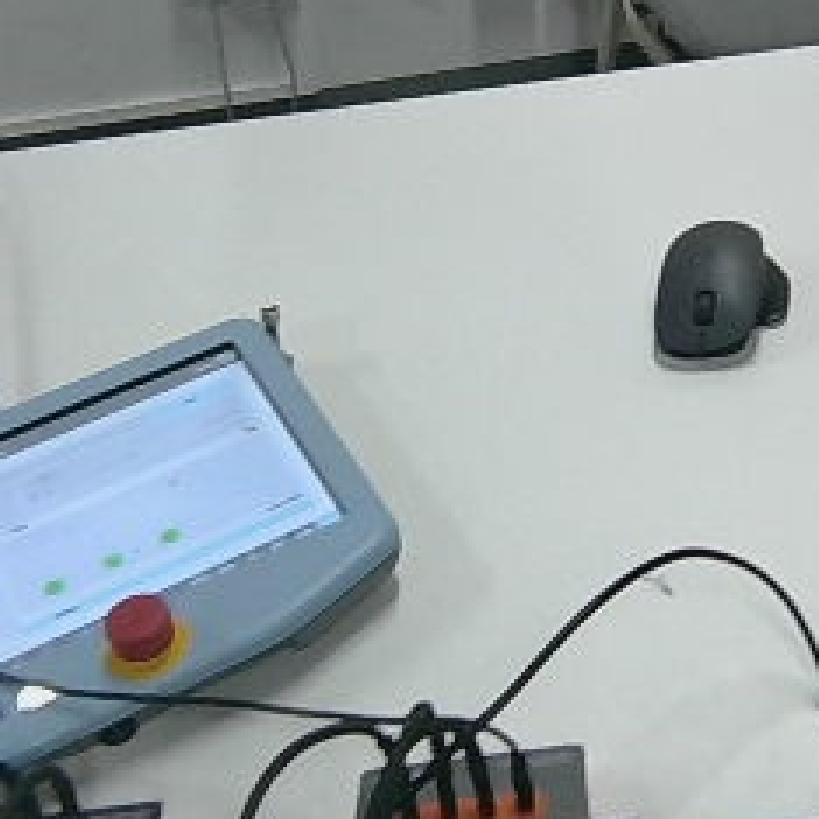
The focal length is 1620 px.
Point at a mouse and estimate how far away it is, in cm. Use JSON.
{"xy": [719, 288], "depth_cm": 87.7}
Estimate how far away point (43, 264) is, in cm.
101.1
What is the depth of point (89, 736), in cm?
68.2
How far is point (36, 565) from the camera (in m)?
0.761
